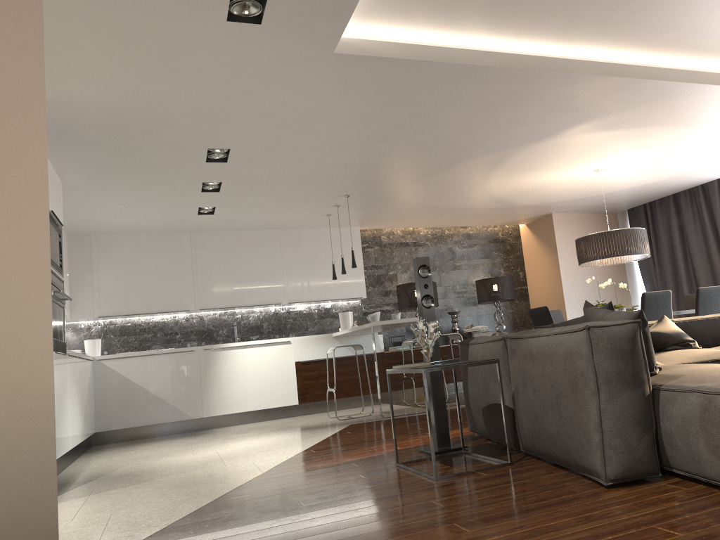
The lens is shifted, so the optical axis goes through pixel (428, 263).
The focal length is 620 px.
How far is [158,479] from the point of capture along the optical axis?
410 cm

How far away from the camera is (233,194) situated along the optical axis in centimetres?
655

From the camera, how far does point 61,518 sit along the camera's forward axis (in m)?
3.21

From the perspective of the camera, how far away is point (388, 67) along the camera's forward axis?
405 cm

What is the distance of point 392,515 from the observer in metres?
2.54

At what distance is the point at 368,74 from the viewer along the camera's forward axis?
4.13 meters

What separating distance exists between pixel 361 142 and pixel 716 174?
517 centimetres

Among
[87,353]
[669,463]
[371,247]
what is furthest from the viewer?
[371,247]

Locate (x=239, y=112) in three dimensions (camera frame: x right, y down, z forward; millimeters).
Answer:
(-1370, -1098, 4497)

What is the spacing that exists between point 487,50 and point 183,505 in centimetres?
342

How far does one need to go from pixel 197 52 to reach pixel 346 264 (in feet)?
17.4

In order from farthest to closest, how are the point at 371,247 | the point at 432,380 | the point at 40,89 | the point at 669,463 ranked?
the point at 371,247 > the point at 432,380 > the point at 669,463 > the point at 40,89

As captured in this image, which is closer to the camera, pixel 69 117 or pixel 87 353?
pixel 69 117

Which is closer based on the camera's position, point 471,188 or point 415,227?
point 471,188

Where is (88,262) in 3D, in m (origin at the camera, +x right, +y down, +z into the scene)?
(-4.12, -0.01, 7.51)

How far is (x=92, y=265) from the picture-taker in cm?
752

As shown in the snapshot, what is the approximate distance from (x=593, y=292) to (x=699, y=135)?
12.1ft

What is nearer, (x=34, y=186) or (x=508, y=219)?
(x=34, y=186)

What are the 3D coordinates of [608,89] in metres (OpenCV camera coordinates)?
(1.42, -1.36, 4.85)

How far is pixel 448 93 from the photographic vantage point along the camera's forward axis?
15.0 feet

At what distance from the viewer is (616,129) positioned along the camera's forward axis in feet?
19.1

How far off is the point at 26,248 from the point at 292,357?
19.6 feet

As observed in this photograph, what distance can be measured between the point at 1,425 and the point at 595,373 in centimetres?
210
